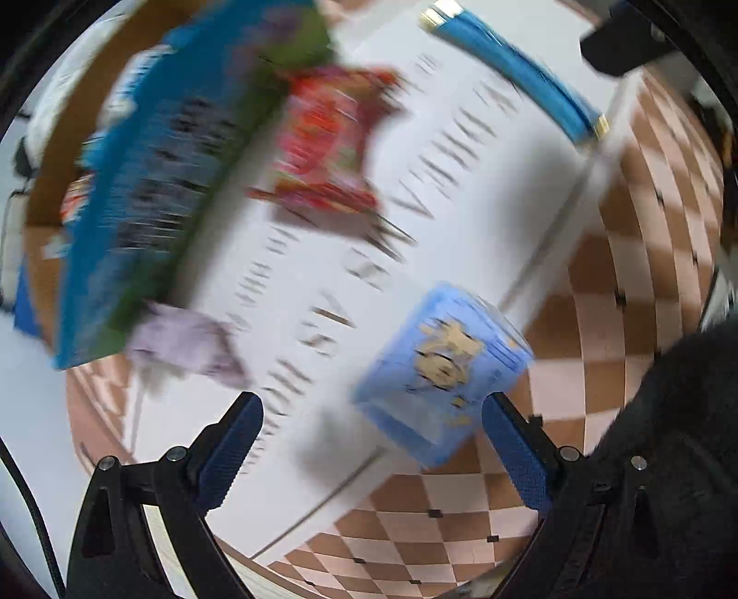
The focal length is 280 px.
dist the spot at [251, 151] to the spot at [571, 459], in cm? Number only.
26.8
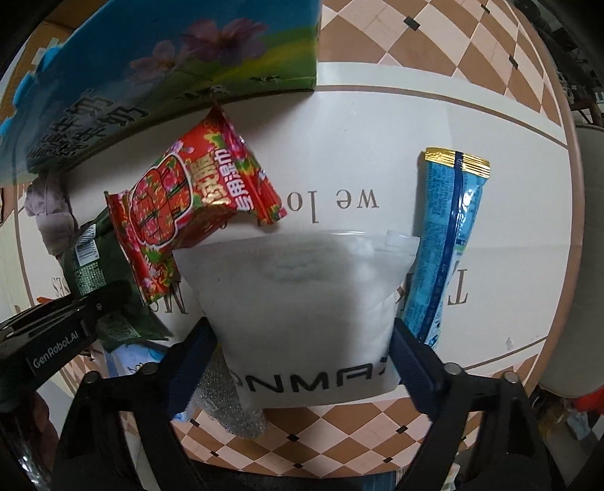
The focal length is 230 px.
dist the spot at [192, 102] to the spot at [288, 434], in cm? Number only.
26.9
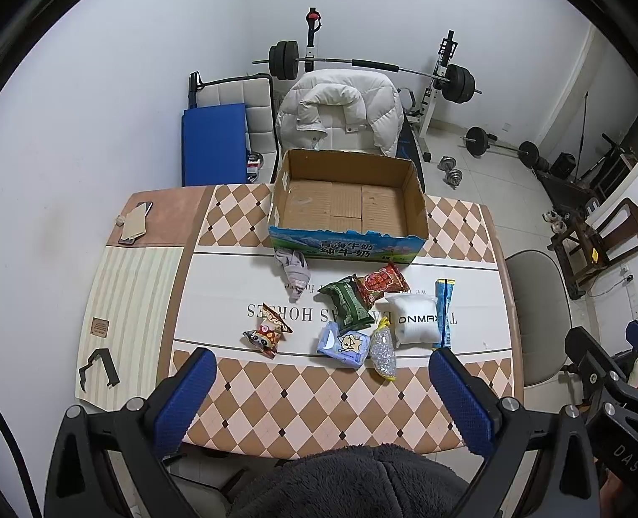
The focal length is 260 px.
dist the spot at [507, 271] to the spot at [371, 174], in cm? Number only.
46.1
